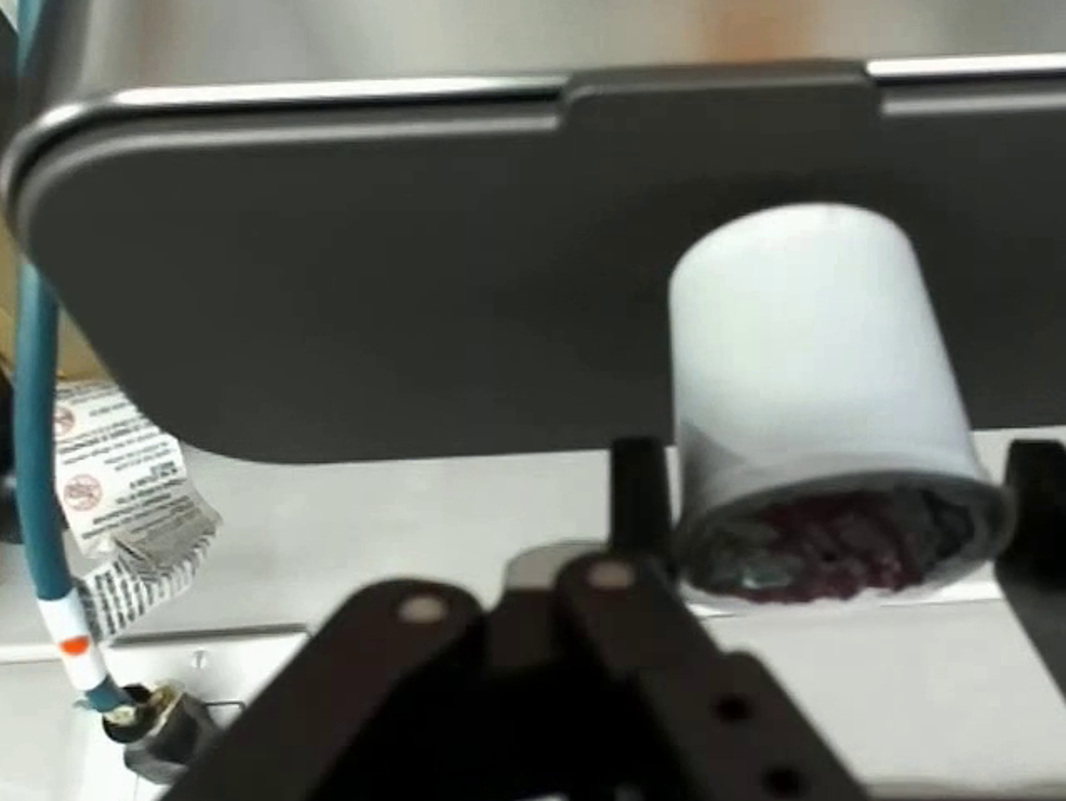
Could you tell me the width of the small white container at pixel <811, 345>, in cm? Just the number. 3.8
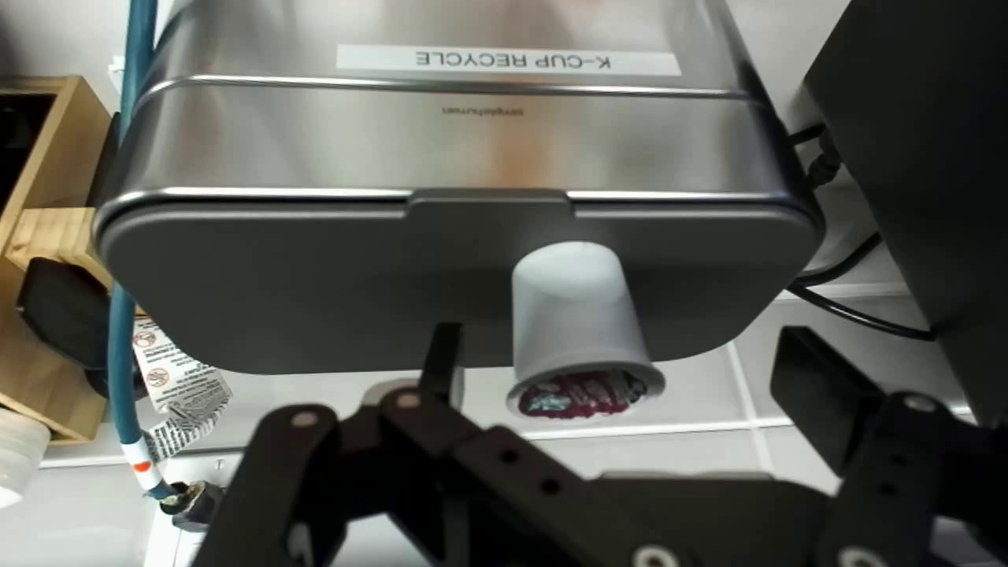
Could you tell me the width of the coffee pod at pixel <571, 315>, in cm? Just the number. 3.9
